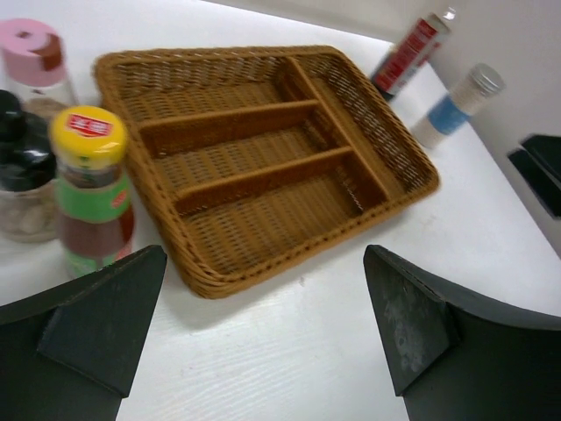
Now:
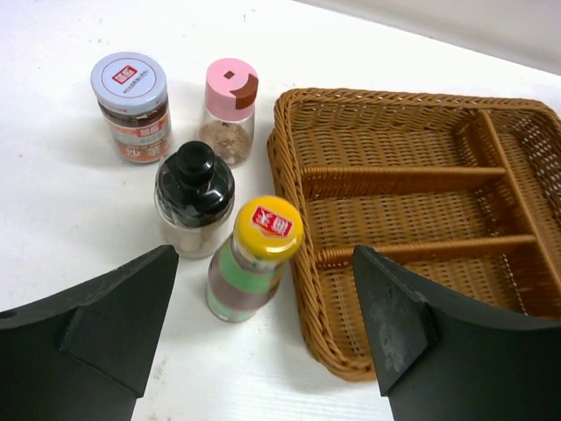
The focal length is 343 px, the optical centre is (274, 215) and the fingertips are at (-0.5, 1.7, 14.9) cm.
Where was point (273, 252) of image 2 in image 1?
[99, 151]
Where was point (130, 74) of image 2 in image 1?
out of view
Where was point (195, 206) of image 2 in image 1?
[17, 163]
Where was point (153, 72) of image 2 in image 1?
out of view
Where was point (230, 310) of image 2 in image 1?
[92, 260]
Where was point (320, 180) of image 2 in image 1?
[160, 135]
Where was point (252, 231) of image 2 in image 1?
[70, 134]
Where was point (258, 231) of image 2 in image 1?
[75, 134]
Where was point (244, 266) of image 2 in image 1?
[79, 183]
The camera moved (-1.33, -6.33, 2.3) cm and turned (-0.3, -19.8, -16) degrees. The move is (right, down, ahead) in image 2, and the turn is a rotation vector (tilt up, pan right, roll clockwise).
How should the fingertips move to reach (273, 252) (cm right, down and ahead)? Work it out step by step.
Same point in image 1: (99, 151)
Lens distortion: small
Corrected for the turn = (99, 151) rotated by (0.3, 19.8, 16) degrees = (251, 129)
Parallax in y = 129 - 252 = -123 px
Pixels from centre = 129 - 215 = -86 px
Depth = (focal length * move down - pixels from centre * move ahead) / parallax = (343 * (-6.33) - (-86) * 2.3) / (-123) = (-2171.19 - (-197.8)) / (-123) = -1973.39 / (-123) = 16.0 cm
Right of the camera = (x - centre x) * depth / focal length = (273 - 274) * 16.0 / 343 = 0.0 cm
Down from the camera = (y - centre y) * depth / focal length = (252 - 215) * 16.0 / 343 = 1.7 cm
Offset = (right, down, depth) - fingertips = (0.0, 1.7, 16.0) - (-0.5, 1.7, 14.9) = (0.5, 0.0, 1.1) cm
Between the fingers? maybe
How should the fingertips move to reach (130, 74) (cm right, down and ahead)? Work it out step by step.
Same point in image 1: out of view, so can't triangulate
Estimated depth ≈ 29.3 cm
Right of the camera = (x - centre x) * depth / focal length = (130 - 274) * 29.3 / 343 = -12.3 cm
Down from the camera = (y - centre y) * depth / focal length = (74 - 215) * 29.3 / 343 = -12.0 cm
Offset = (right, down, depth) - fingertips = (-12.3, -12.0, 29.3) - (-0.5, 1.7, 14.9) = (-11.8, -13.7, 14.4) cm
Between the fingers? no
